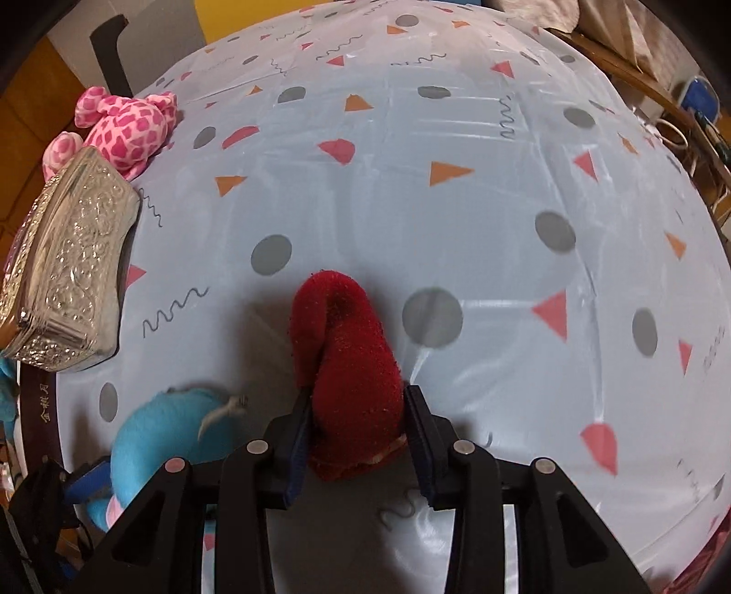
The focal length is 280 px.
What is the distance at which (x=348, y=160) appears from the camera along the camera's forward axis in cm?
16.9

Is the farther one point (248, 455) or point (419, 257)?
point (419, 257)

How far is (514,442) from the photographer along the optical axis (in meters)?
0.107

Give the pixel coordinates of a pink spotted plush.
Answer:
[128, 128]

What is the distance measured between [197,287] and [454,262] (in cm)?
15.5

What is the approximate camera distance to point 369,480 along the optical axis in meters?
0.112

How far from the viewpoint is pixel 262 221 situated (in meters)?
0.164

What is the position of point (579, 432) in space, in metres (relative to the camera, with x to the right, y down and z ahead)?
(0.111, 0.057, 0.101)

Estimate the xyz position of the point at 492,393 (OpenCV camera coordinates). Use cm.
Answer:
(6.2, 3.4, 11.6)

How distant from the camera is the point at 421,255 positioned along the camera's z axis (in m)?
0.143

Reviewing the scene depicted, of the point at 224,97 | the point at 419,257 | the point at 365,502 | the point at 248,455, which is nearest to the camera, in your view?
the point at 248,455

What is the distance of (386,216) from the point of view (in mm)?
153

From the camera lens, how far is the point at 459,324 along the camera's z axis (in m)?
0.129

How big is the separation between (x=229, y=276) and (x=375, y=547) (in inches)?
6.61

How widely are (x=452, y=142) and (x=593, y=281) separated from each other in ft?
0.434

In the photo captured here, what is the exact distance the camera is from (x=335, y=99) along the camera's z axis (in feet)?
0.634

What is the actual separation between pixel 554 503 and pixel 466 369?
0.078m

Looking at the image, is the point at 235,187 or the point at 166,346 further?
the point at 235,187
